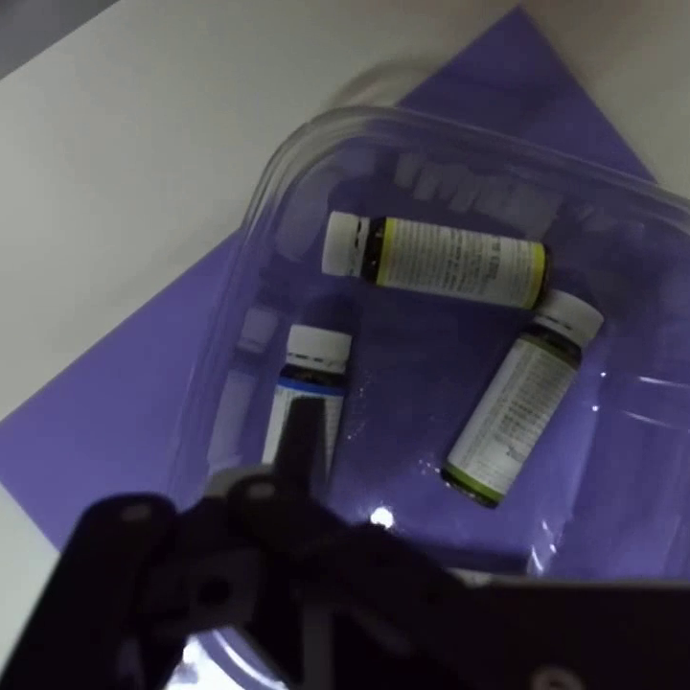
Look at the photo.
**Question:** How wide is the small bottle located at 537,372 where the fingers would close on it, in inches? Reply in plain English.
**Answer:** In reality, the small bottle located at 537,372 is 0.9 inches wide.

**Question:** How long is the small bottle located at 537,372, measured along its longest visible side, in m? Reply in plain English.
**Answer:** At its longest, the small bottle located at 537,372 measures roughly 0.079 meters.

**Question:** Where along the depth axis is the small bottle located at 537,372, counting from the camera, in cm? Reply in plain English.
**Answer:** The camera is separated from the small bottle located at 537,372 by 24.4 centimeters.

